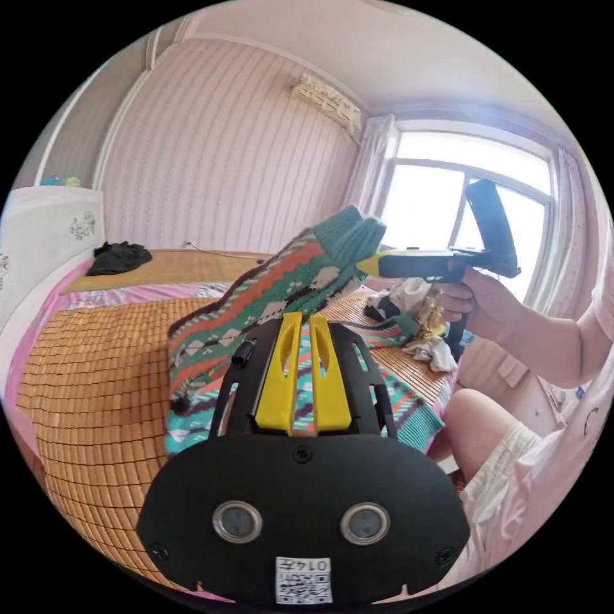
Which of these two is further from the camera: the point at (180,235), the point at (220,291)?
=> The point at (180,235)
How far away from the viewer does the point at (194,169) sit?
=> 1.08 m
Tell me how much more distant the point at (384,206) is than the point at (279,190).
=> 0.38 m
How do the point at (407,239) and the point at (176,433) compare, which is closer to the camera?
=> The point at (176,433)
